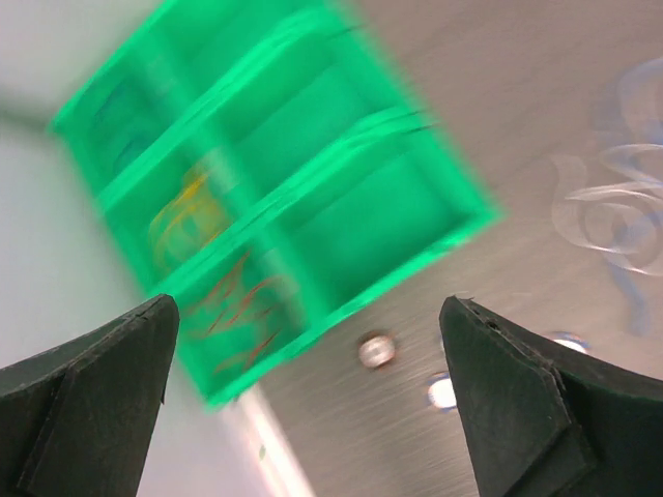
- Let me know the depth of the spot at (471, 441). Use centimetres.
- 12.4 cm
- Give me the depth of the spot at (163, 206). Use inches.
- 19.6 in
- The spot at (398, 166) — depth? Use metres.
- 0.448 m
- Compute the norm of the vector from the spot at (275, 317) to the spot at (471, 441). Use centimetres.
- 33.8 cm
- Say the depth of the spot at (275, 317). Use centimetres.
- 44.8 cm
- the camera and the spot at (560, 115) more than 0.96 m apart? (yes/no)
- no
